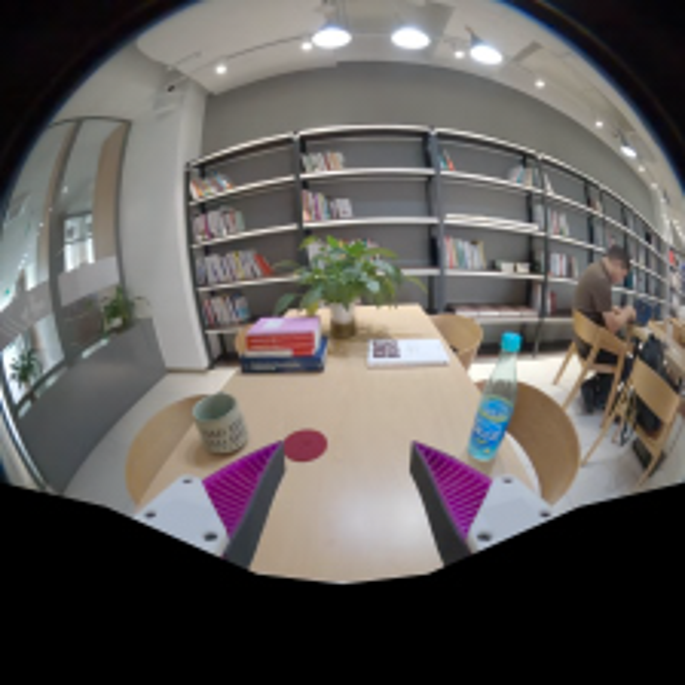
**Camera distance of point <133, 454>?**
0.44 m or so.

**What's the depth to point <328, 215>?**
Depth: 2.00 m.

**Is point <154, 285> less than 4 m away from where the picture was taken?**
yes

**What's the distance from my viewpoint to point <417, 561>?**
Around 0.24 m.

